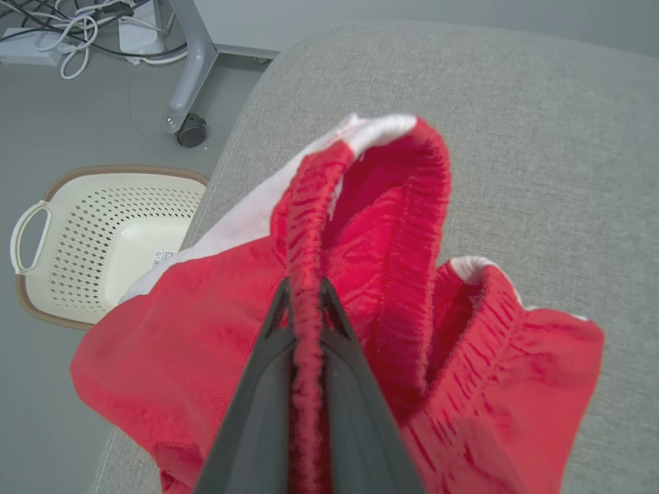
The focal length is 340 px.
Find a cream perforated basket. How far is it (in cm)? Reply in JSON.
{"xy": [102, 240], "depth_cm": 60.1}
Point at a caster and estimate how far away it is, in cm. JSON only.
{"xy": [192, 131], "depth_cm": 64.9}
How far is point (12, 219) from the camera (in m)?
0.718
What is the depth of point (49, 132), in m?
0.771
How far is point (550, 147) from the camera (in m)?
0.195
